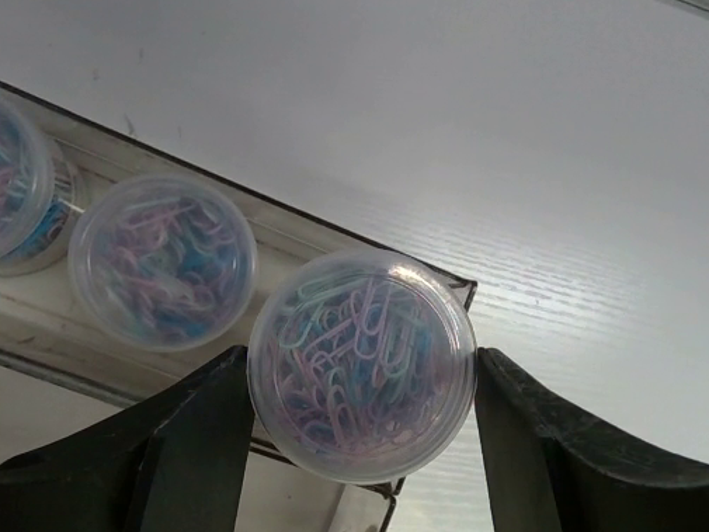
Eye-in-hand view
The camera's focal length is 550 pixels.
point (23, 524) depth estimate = 0.06 m
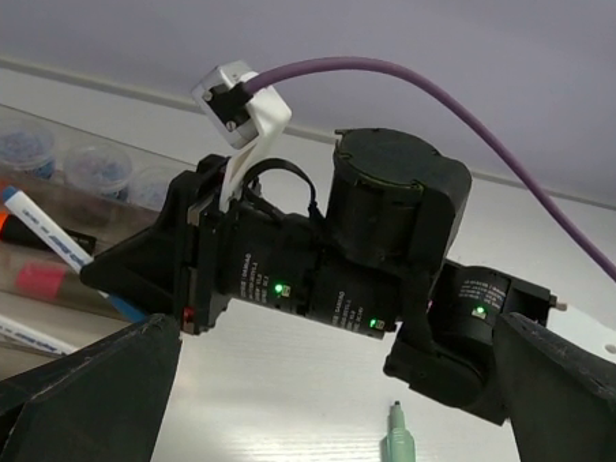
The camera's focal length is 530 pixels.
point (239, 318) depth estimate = 0.51 m
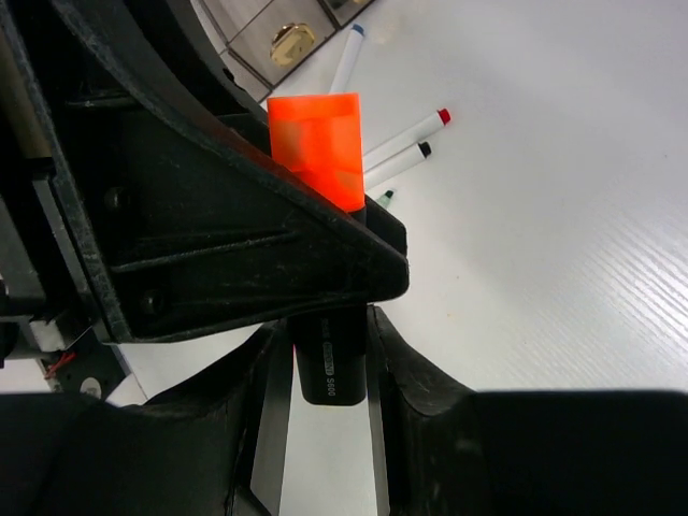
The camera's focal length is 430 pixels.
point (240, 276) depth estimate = 0.11 m
